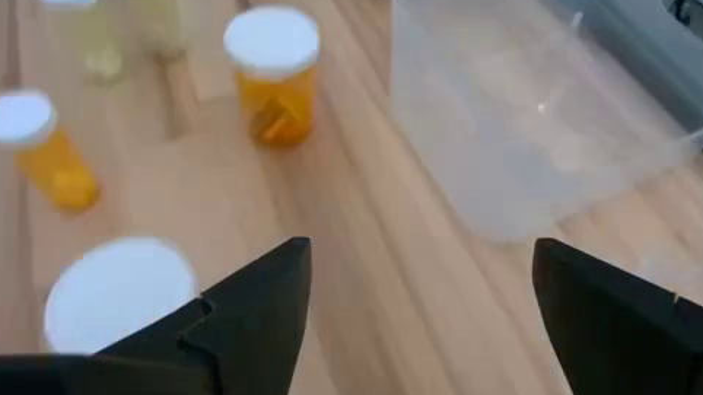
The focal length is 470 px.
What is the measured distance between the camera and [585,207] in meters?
0.266

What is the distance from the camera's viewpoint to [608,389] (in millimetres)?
76

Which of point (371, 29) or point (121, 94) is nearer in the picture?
point (121, 94)

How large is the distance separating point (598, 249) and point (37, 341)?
0.905ft

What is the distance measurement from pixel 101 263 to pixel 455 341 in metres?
0.153

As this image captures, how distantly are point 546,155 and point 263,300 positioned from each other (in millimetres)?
251

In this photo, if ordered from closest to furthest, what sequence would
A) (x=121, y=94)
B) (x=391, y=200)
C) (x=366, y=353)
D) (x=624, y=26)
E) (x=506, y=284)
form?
(x=366, y=353)
(x=506, y=284)
(x=391, y=200)
(x=121, y=94)
(x=624, y=26)

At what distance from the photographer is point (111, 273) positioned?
16.1cm

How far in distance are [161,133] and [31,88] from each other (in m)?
0.085

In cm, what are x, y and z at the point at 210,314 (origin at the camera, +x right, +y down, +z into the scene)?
(-2.0, 1.7, 7.0)

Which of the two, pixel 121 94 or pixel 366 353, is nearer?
pixel 366 353

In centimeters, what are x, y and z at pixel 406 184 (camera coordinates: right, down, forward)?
(3.2, -0.8, 26.7)

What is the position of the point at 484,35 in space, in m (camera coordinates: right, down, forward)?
(0.099, -0.120, 0.338)

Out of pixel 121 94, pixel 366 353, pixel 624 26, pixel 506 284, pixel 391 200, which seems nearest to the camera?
pixel 366 353

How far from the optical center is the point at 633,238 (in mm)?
257

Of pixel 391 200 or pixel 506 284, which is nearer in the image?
pixel 506 284

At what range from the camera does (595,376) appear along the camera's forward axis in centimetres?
8.0

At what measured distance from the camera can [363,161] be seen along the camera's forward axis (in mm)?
274

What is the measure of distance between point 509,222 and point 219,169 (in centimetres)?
15.9

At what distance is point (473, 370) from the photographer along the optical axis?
0.712 feet

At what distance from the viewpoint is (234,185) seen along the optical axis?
260 mm

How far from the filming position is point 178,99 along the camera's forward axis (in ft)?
0.947

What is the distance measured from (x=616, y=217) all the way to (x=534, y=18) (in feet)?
0.583
